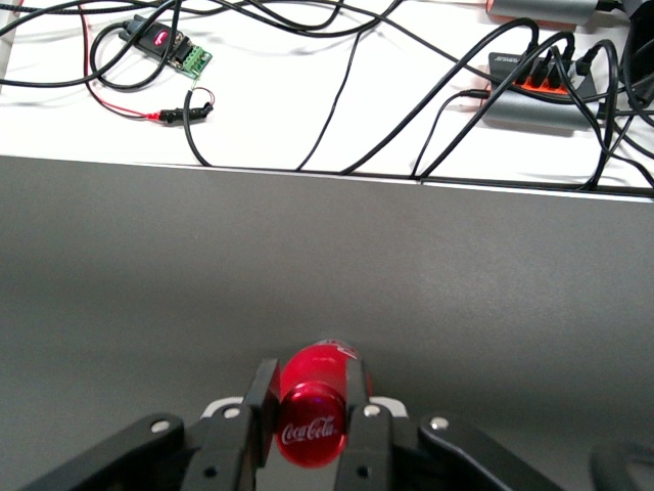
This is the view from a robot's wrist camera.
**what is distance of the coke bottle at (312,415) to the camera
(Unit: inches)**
5.2 in

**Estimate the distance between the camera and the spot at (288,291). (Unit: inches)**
13.0 in

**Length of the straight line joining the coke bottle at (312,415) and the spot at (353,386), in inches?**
0.8 in

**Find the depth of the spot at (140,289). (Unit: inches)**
13.2 in

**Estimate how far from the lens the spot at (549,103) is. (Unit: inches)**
13.9 in

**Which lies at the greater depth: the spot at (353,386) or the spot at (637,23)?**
the spot at (637,23)

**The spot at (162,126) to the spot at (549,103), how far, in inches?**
14.2 in

